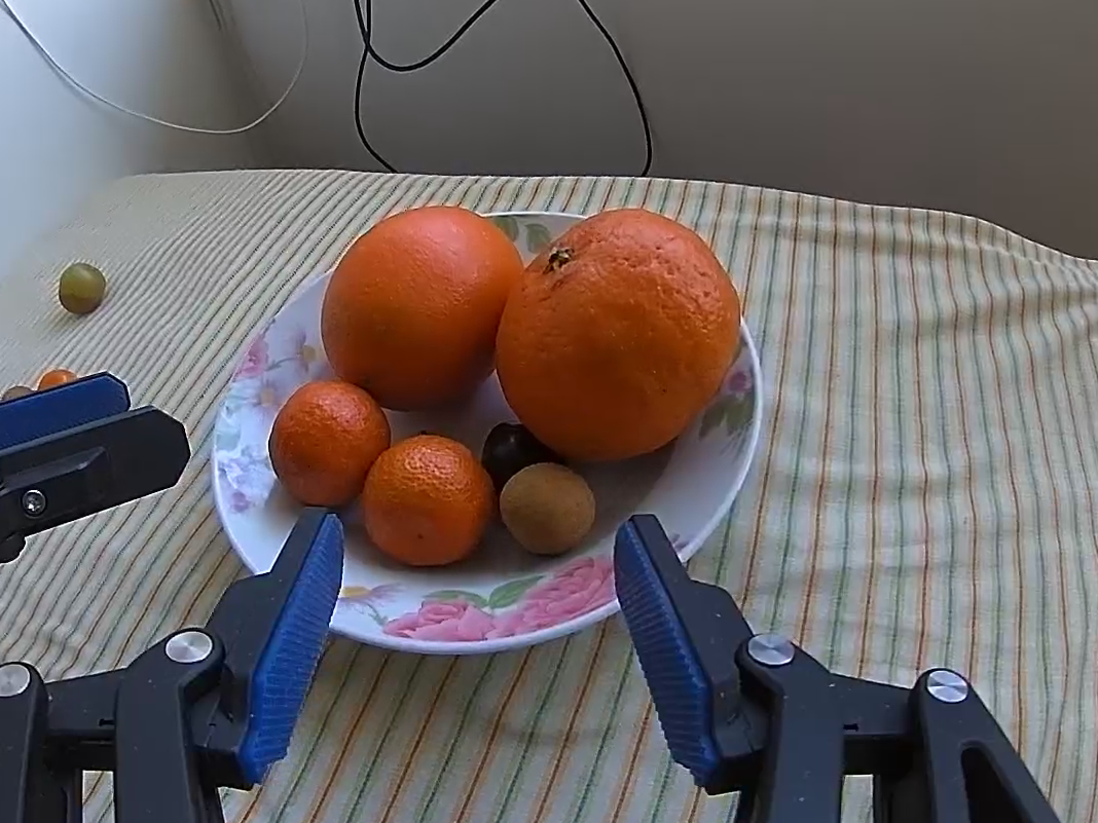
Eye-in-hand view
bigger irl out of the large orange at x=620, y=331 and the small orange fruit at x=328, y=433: the large orange
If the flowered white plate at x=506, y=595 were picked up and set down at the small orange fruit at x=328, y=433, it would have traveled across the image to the left.
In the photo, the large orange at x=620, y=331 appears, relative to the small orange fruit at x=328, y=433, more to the right.
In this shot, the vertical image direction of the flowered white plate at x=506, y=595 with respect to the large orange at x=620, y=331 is down.
